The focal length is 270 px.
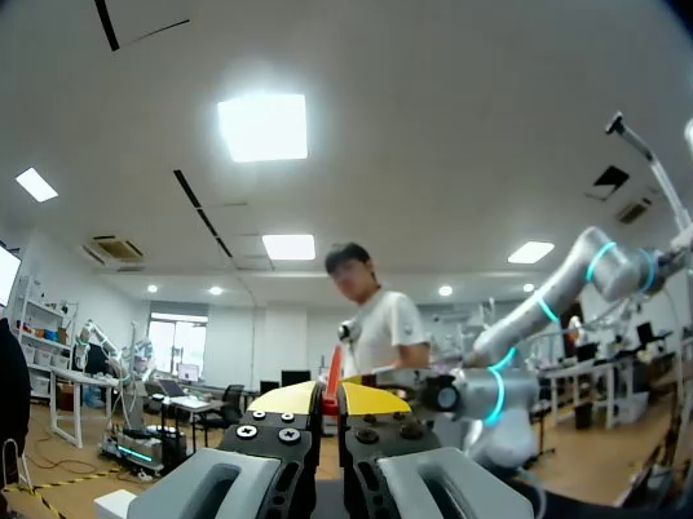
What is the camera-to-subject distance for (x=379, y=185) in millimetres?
2401

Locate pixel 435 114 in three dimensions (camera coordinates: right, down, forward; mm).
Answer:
(636, -1031, 1678)

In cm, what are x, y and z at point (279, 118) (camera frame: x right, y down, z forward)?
(-43.4, -95.1, 162.1)

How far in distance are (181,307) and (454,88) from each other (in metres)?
5.82

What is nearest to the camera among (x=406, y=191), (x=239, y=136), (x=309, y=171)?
(x=239, y=136)

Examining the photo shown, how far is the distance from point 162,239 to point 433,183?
3.23 m

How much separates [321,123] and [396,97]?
55.2 centimetres

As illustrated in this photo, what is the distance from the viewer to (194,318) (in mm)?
4875

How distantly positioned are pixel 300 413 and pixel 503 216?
11.177 ft

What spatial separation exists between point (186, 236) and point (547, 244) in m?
5.21

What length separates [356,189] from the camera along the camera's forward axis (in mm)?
2437

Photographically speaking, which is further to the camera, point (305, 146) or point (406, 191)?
point (406, 191)

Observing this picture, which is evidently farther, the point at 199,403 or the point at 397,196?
the point at 397,196

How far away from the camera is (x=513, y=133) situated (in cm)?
174.3

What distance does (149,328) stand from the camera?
466.8 cm

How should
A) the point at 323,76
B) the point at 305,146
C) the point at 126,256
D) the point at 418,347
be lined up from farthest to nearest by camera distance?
the point at 126,256, the point at 305,146, the point at 323,76, the point at 418,347

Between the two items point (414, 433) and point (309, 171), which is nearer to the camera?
point (414, 433)

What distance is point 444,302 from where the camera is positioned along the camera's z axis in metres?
5.32

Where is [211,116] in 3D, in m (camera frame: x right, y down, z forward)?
(-0.923, -1.005, 1.551)

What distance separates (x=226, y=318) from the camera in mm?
5001

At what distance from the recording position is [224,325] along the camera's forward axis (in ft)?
16.16

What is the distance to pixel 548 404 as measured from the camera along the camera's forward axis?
9.789 ft

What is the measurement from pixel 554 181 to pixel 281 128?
2.70 meters
